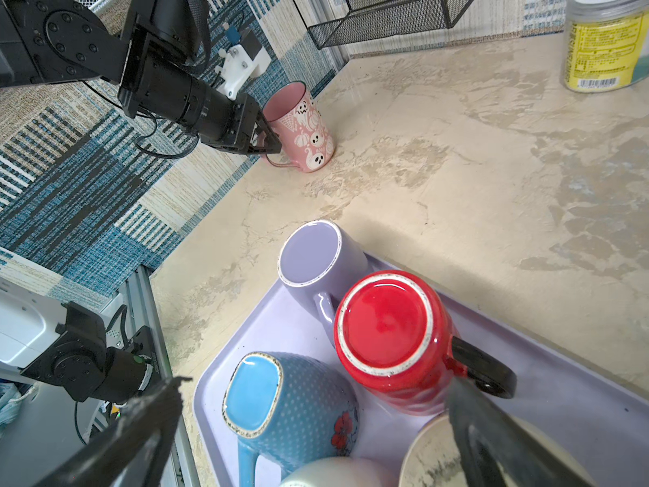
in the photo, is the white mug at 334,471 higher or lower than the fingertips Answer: The white mug at 334,471 is lower in the photo.
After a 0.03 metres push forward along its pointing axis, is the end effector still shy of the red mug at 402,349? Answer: yes
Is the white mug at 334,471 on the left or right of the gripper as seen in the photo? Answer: Right, I think.
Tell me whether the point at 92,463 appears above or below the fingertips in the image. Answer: The point at 92,463 appears below the fingertips in the image.
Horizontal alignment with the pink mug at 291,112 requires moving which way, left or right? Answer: My answer: left.
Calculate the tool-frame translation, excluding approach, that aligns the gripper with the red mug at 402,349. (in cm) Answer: The alignment correction needed for the red mug at 402,349 in the gripper's frame is 5.8 centimetres right and 5.2 centimetres down.
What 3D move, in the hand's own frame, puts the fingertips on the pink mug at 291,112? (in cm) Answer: The gripper should go 3.1 centimetres left, 6.1 centimetres up and 40.0 centimetres forward.
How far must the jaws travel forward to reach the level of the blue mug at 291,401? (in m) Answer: About 0.060 metres along the axis.
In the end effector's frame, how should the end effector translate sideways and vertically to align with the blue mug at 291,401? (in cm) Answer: Shift 1.5 centimetres left and 9.0 centimetres down.
